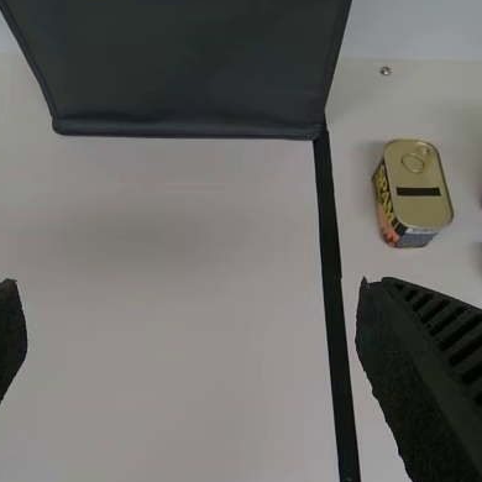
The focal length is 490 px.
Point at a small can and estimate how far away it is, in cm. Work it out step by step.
Position in the image: (413, 197)
Opposite edges: (405, 140), (419, 246)
Apparent size = √((419 − 405)² + (246 − 140)²) = 107 px
Real size ≈ 10.8 cm
Distance from the camera = focal length × real size ÷ apparent size = 490 × 10.8 ÷ 107 = 49.5 cm
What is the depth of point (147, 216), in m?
0.50
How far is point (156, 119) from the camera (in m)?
0.53
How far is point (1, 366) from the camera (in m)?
0.10
